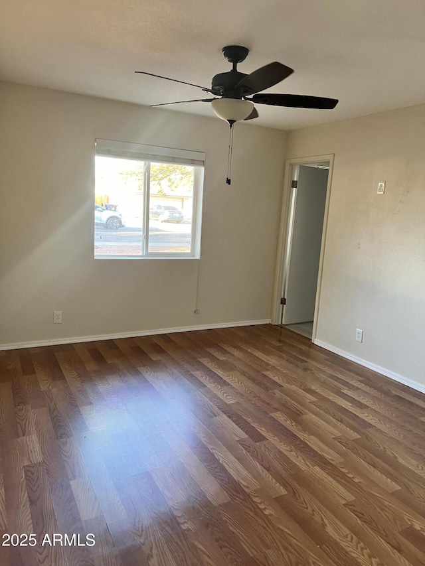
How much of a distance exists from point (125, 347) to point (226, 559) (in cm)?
262

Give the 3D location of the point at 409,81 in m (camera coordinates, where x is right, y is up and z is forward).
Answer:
(1.41, 1.44, 2.80)

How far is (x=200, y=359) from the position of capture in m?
3.78

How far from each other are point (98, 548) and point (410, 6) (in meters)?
2.78

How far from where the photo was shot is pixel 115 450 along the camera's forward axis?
2297mm

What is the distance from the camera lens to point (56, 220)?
3.75 m

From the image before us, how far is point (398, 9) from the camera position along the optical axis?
1.85 metres

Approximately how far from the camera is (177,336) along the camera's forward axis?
4.46 m

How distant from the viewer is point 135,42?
2.40 meters

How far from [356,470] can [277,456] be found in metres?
0.46

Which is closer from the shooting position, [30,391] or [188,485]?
[188,485]

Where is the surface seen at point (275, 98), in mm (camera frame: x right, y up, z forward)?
(379, 1115, 2359)

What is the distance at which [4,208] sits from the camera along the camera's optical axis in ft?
11.6

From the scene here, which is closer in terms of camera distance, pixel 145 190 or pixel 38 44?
pixel 38 44

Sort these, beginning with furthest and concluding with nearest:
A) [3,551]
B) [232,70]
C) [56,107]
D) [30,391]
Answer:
[56,107]
[30,391]
[232,70]
[3,551]

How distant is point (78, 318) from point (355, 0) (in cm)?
343

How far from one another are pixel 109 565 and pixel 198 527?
1.34 feet

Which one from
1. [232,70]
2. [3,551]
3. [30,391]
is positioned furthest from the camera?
[30,391]

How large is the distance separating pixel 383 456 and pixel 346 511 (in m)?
0.62

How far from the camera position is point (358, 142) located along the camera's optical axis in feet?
12.7

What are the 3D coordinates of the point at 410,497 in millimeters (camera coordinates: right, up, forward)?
(1043, -1132, 2055)

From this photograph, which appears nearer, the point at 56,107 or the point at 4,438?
the point at 4,438

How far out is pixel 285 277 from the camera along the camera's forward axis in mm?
5055
